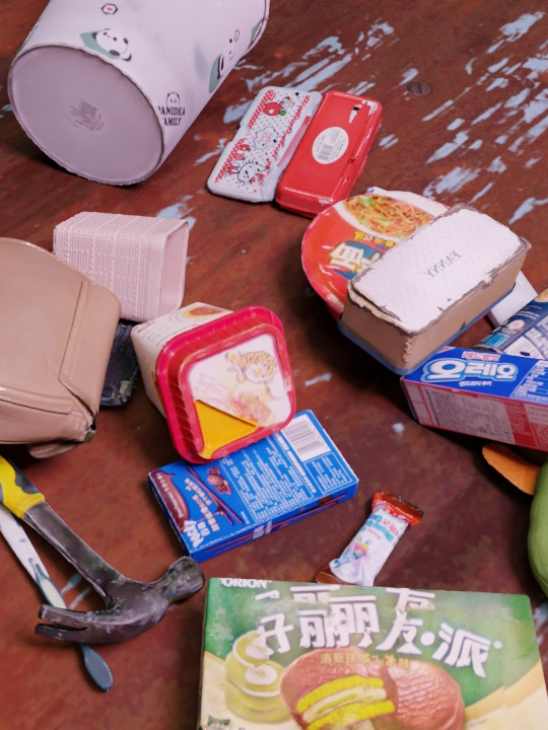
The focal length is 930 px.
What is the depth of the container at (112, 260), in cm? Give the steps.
Edges: (52, 249), (187, 249)
Actual size ~ 12.9 cm
Apparent size = 187 - 52 = 135 px
Distance = focal length * actual size / apparent size = 930 * 12.9 / 135 = 88.9 cm
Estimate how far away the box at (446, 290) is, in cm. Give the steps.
Edges: (357, 345), (506, 225)
Actual size ~ 16.8 cm
Apparent size = sqrt((506 - 357)**2 + (345 - 225)**2) = 191 px
Distance = focal length * actual size / apparent size = 930 * 16.8 / 191 = 81.8 cm
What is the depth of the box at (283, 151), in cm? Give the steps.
Edges: (227, 144), (360, 174)
Actual size ~ 15.5 cm
Apparent size = sqrt((360 - 227)**2 + (174 - 144)**2) = 136 px
Distance = focal length * actual size / apparent size = 930 * 15.5 / 136 = 106.0 cm
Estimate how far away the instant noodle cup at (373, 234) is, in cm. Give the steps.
Edges: (334, 319), (448, 208)
Actual size ~ 15.6 cm
Apparent size = sqrt((448 - 334)**2 + (319 - 208)**2) = 159 px
Distance = focal length * actual size / apparent size = 930 * 15.6 / 159 = 91.2 cm
